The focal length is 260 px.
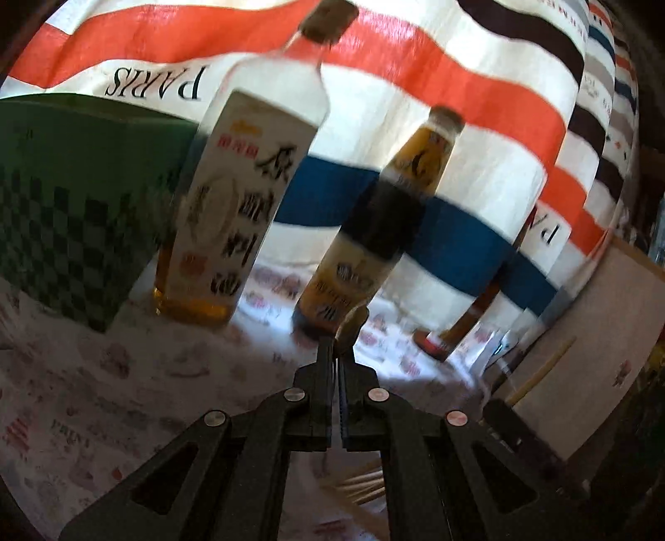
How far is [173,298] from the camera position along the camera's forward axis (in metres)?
0.15

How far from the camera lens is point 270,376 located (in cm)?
19.5

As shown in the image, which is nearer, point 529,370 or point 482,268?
point 482,268

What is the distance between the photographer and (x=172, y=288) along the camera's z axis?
150 mm

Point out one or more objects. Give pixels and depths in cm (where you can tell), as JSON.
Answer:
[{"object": "small golden spoon", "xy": [353, 323]}, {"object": "white label", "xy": [233, 217], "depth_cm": 14.2}, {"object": "green checkered box", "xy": [62, 208]}, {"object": "dark sauce bottle", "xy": [374, 233], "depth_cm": 20.2}]

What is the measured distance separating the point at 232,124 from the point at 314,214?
11.3cm

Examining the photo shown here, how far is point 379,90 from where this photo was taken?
0.514 ft

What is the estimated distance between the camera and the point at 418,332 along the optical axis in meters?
0.34

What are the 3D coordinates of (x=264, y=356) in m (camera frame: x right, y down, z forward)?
(-0.052, 0.062, 0.190)

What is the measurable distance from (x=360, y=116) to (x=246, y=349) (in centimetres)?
20.1

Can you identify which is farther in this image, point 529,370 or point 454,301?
point 529,370

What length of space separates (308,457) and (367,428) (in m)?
0.15

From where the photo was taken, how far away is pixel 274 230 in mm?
214

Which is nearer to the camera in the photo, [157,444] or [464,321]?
[157,444]

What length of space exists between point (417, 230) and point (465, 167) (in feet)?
0.24

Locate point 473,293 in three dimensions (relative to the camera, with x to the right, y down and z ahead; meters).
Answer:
(0.132, 0.014, 0.211)

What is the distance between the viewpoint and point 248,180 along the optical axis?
134 mm

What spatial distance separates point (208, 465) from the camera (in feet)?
0.15
